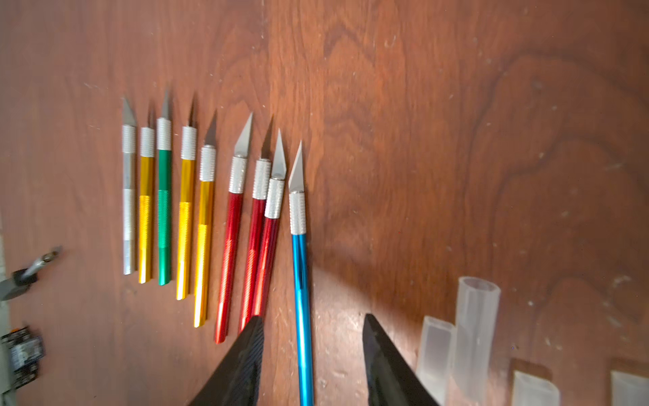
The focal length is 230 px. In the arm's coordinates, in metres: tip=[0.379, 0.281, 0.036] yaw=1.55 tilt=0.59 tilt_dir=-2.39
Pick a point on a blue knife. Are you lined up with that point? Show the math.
Blue knife: at (299, 268)
Spot straight below the gripper: (335, 301)
Gap right in the image ≈ -0.018 m
Gap up in the image ≈ 0.015 m
Image right, in the arm's axes = (cos(yaw), sin(yaw)) = (cos(1.55), sin(1.55)) = (0.021, 1.000)
Image up, in the arm's axes = (-sin(yaw), cos(yaw)) = (-1.000, 0.021)
Move = gap right × image right + gap up × image up = -0.018 × (0.021, 1.000) + 0.015 × (-1.000, 0.021) = (-0.015, -0.018) m
Goal = tip + move = (0.379, 0.281) + (-0.015, -0.018) = (0.364, 0.263) m
Length of the move = √((-0.015)² + (-0.018)²) = 0.023 m
Lined up (within 0.02 m)? 0.023 ≥ 0.02, so no
